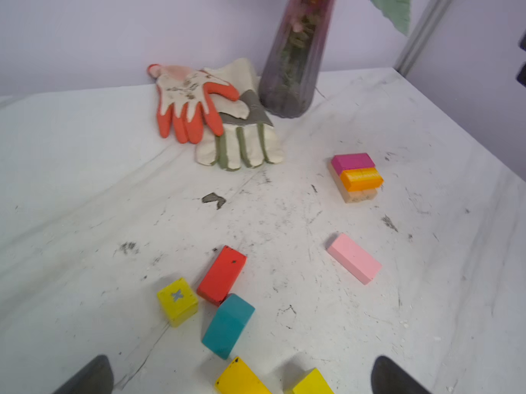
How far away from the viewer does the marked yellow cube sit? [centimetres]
24.3cm
